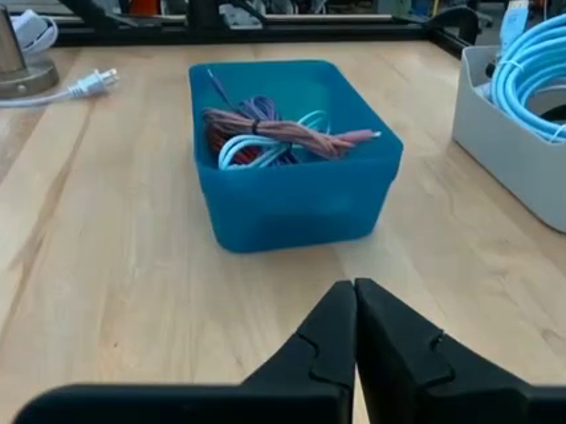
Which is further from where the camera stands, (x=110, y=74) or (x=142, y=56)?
(x=142, y=56)

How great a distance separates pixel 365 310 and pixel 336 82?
0.32 m

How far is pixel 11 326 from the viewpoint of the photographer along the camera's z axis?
0.23 m

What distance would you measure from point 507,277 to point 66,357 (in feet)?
0.85

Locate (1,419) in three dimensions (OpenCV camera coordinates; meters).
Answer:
(-0.124, 0.092, 0.194)

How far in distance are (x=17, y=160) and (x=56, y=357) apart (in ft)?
0.73

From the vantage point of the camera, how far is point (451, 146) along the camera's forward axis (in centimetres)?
40.7

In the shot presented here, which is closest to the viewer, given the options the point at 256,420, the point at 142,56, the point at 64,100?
the point at 256,420

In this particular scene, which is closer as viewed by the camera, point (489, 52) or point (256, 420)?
point (256, 420)

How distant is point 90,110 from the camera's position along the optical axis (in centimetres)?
45.8

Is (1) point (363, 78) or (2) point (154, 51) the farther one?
(2) point (154, 51)

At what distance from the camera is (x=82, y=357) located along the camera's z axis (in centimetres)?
21.9

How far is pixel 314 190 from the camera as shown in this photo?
0.838 feet

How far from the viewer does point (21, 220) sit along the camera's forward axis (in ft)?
1.01

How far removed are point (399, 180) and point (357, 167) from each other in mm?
119

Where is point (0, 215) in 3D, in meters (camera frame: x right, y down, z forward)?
(-0.199, 0.003, 0.314)

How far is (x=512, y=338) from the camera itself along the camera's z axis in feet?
0.74

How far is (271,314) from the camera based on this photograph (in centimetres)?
24.1

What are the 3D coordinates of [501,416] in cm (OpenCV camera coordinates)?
(2.0, 1.8, 3.6)

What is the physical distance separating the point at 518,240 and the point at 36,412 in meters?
0.32

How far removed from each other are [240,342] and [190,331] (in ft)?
0.09

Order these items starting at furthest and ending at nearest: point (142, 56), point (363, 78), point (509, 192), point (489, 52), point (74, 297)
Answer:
point (142, 56), point (363, 78), point (489, 52), point (509, 192), point (74, 297)

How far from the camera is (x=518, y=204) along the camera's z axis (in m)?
0.33
